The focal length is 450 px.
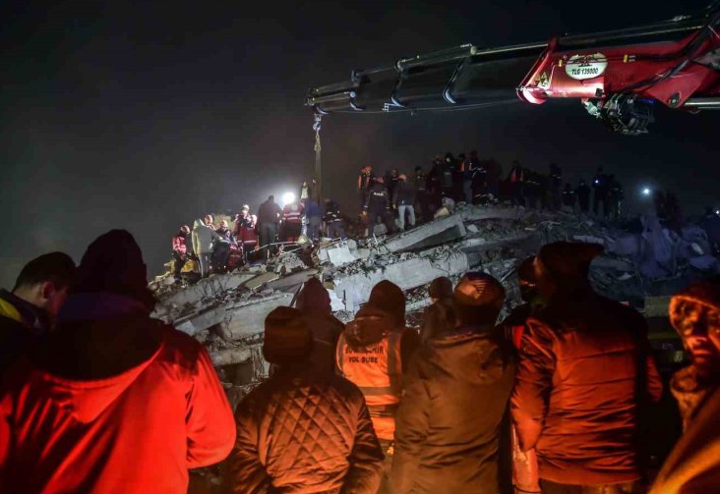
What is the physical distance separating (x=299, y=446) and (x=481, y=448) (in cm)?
129

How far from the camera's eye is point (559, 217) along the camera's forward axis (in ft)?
52.6

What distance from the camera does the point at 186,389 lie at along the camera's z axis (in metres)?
2.15

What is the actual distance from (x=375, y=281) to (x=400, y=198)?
409 centimetres

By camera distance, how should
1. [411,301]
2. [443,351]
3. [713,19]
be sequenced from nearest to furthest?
[443,351], [713,19], [411,301]

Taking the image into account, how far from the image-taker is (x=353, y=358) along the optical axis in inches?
152

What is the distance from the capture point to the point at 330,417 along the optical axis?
2.54m

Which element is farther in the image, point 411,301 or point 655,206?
point 655,206

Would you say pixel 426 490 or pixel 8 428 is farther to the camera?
pixel 426 490

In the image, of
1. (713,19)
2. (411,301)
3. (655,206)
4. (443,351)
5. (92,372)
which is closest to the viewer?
(92,372)

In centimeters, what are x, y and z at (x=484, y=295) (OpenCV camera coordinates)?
(85, 33, 304)

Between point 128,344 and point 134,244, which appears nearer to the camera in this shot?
point 128,344

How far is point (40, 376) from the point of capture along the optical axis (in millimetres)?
1833

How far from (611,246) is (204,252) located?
13937 millimetres

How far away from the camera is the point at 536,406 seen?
107 inches

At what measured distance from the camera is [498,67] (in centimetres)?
624

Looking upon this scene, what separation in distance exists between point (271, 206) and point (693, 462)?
53.0 ft

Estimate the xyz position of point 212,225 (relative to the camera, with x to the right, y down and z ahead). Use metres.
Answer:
(-6.04, -0.90, 19.14)

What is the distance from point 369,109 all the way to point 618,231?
12.1 meters

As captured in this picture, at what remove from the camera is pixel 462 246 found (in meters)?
14.0

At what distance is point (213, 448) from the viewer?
2302mm

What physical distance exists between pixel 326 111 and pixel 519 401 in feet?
25.2

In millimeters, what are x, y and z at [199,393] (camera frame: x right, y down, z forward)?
(-758, 695, 2205)
